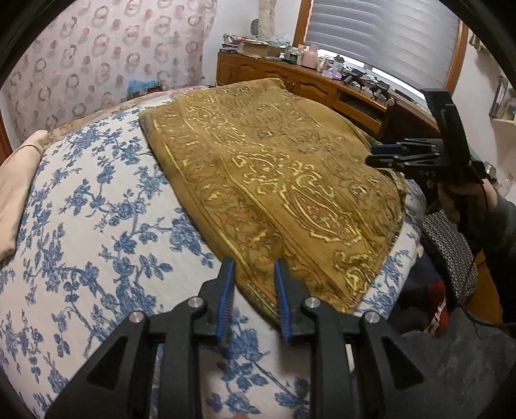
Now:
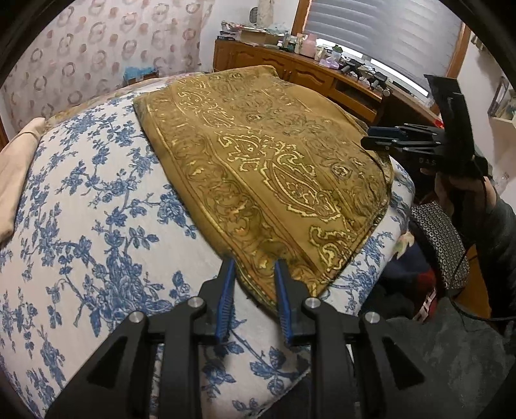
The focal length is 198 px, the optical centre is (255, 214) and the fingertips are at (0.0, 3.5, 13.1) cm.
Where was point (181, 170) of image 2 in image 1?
[195, 194]
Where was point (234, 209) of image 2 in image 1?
[255, 236]
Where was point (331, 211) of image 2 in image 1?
[352, 234]
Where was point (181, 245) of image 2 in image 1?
[197, 275]
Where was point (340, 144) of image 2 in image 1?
[354, 163]
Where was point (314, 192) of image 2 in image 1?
[334, 216]
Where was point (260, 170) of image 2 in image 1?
[279, 193]
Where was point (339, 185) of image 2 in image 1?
[358, 206]
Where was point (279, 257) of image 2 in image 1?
[305, 284]
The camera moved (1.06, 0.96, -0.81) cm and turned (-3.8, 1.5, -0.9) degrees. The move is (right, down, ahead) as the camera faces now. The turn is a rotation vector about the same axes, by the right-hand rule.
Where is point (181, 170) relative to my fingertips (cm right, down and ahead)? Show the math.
Match in image 1: (195, 194)
Lens distortion: small
Corrected for the turn = (195, 194) rotated by (3.8, -1.5, 0.9) degrees = (189, 179)
Disparity in y = 179 - 170 = 9 px, too small to triangulate
Depth ≈ 16.3 cm
Right of the camera ≈ -6.5 cm
Down from the camera ≈ -3.8 cm
Offset = (right, down, depth) - fingertips = (-6.5, -3.8, 16.3) - (0.0, 3.5, 13.1) = (-6.5, -7.3, 3.2) cm
Is that point where the fingertips would close? no
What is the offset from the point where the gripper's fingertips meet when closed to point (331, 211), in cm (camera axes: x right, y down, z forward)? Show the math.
Match in image 1: (352, 234)
Lens distortion: too large to triangulate
Depth ≈ 15.5 cm
Right of the camera ≈ 6.2 cm
Down from the camera ≈ -0.2 cm
Offset = (right, down, depth) - fingertips = (6.2, -0.2, 15.5) - (0.0, 3.5, 13.1) = (6.2, -3.7, 2.4) cm
Is that point where the fingertips would close? no
